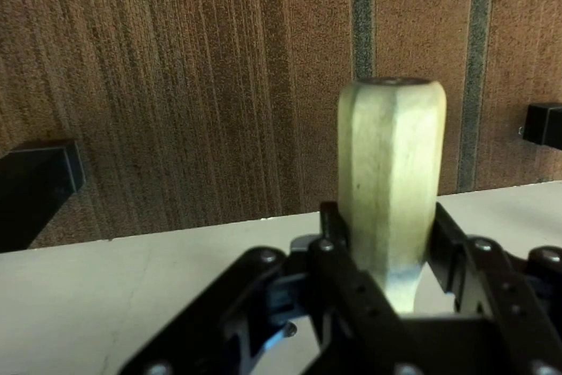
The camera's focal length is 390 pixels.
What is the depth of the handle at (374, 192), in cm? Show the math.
Real size ~ 3.5 cm
Edge pixels: (338, 189), (436, 198)
Size in pixels = sqrt((436 - 338)**2 + (198 - 189)**2) = 98 px
Distance from the camera = focal length * real size / size in pixels = 390 * 3.5 / 98 = 13.9 cm
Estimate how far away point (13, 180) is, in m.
0.656
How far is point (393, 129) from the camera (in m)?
0.125
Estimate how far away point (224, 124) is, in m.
0.936
